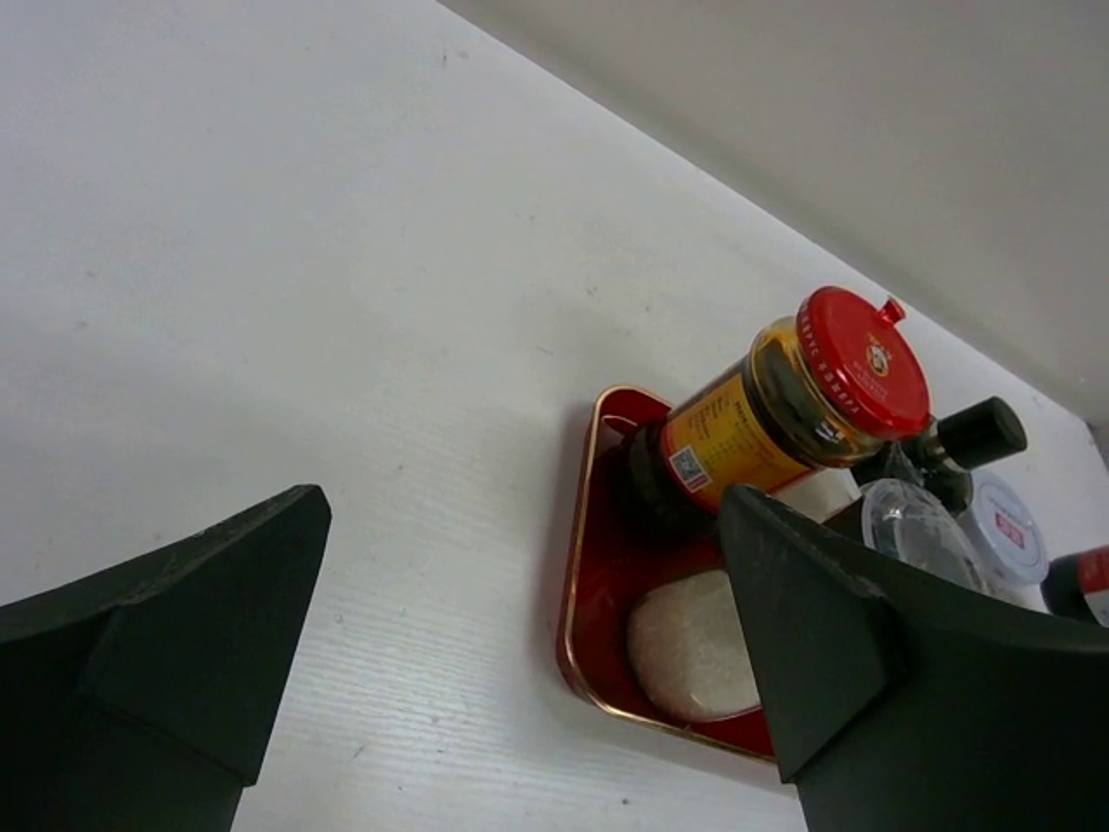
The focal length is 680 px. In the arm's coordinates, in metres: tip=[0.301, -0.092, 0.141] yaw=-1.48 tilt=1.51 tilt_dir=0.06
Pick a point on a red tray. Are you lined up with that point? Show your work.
Red tray: pixel (614, 571)
Where the gripper would land if lowered straight down: (340, 652)
Gap right in the picture ~ 0.120 m
Gap up in the picture ~ 0.055 m
Picture right, in the arm's axes = (cos(yaw), sin(yaw)) = (cos(-1.48), sin(-1.48)) = (0.091, -0.996)
Picture up, in the arm's axes = (-sin(yaw), cos(yaw)) = (0.996, 0.091)
Move = gap right * picture right + gap up * picture up = 0.120 * (0.091, -0.996) + 0.055 * (0.996, 0.091) = (0.066, -0.115) m
Target = tip + move = (0.301, -0.092) + (0.066, -0.115) = (0.367, -0.207) m
Distance to move = sqrt(0.066**2 + (-0.115)**2) = 0.133 m
Lined up (within 0.02 m)? 0.133 >= 0.02, so no
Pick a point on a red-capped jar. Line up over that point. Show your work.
Red-capped jar: pixel (829, 385)
Where the gripper would land if lowered straight down: (340, 652)
Gap right in the picture ~ 0.122 m
Gap up in the picture ~ 0.078 m
Picture right, in the arm's axes = (cos(yaw), sin(yaw)) = (cos(-1.48), sin(-1.48)) = (0.091, -0.996)
Picture up, in the arm's axes = (-sin(yaw), cos(yaw)) = (0.996, 0.091)
Move = gap right * picture right + gap up * picture up = 0.122 * (0.091, -0.996) + 0.078 * (0.996, 0.091) = (0.089, -0.114) m
Target = tip + move = (0.301, -0.092) + (0.089, -0.114) = (0.390, -0.206) m
Distance to move = sqrt(0.089**2 + (-0.114)**2) = 0.145 m
Already lined up (within 0.02 m)? 0.145 >= 0.02, so no
